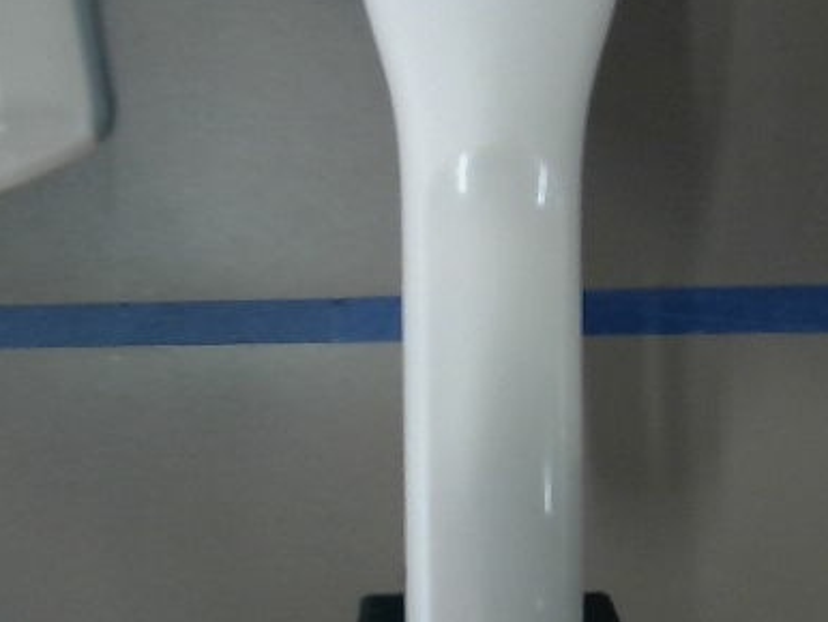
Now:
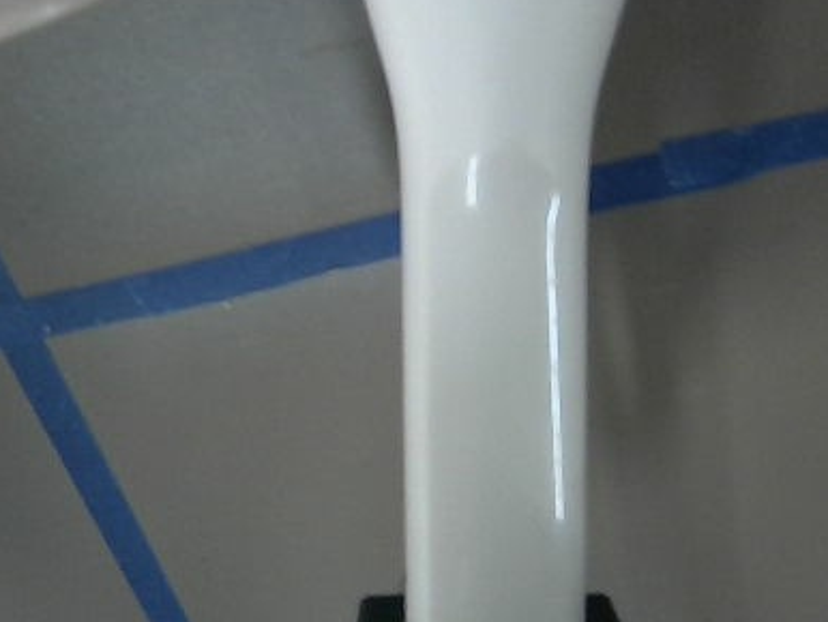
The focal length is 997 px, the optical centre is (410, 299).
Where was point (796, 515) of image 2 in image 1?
out of view
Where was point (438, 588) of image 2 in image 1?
moved
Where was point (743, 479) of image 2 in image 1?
out of view
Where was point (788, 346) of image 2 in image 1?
out of view
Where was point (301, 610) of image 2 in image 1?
out of view
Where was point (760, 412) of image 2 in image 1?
out of view
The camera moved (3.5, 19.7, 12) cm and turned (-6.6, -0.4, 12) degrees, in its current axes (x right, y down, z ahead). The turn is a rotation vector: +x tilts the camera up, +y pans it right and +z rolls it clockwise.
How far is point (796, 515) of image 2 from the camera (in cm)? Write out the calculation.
Match in image 1: out of view, so can't triangulate
Depth: about 23.3 cm
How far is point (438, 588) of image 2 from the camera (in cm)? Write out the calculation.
Match in image 1: it moved, so can't triangulate
Depth: about 12.8 cm
